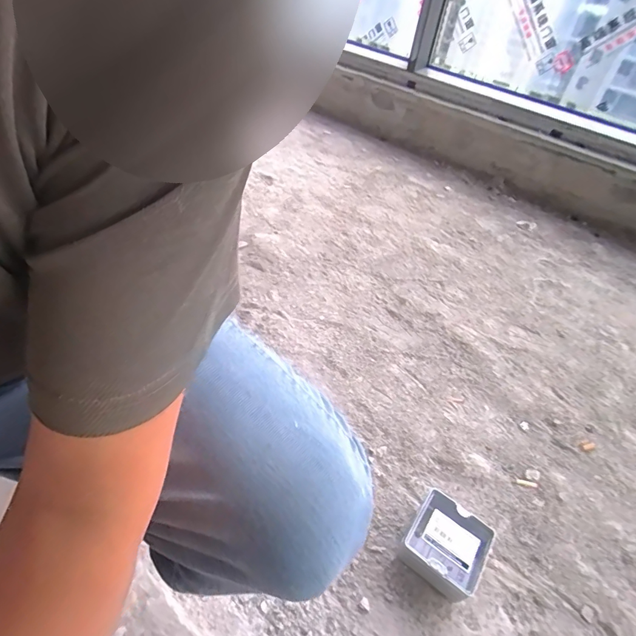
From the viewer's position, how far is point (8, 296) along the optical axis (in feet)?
0.564

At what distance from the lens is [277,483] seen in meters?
0.258

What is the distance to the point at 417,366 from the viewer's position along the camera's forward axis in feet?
2.769

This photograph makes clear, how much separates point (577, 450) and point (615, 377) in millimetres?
221

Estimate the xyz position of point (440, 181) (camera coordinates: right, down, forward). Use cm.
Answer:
(44.8, -49.6, 147.6)

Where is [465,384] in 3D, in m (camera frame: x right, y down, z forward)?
(0.297, 0.134, 0.814)

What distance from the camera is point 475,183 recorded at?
148.2 cm

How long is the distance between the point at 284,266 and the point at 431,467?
0.596 metres

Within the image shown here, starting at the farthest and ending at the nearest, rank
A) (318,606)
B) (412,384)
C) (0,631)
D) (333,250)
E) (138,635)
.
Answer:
(333,250)
(412,384)
(318,606)
(138,635)
(0,631)

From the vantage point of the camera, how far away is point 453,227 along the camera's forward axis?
126.1 cm

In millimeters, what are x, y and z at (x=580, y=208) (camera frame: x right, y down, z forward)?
(808, -337, 1247)

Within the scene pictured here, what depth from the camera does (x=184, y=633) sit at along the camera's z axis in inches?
18.87

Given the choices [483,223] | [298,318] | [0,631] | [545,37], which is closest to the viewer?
[0,631]

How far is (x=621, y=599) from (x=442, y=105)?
1.550 m

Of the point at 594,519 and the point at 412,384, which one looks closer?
the point at 594,519

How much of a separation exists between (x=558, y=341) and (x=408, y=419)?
43.6 centimetres

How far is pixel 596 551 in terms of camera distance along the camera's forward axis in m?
0.604

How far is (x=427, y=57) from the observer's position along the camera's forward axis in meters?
1.839

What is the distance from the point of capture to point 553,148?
125.5 centimetres

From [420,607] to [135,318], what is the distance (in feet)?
1.881

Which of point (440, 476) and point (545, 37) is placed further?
point (545, 37)

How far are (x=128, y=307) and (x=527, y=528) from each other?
68.2cm

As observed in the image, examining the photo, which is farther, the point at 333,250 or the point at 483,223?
the point at 483,223
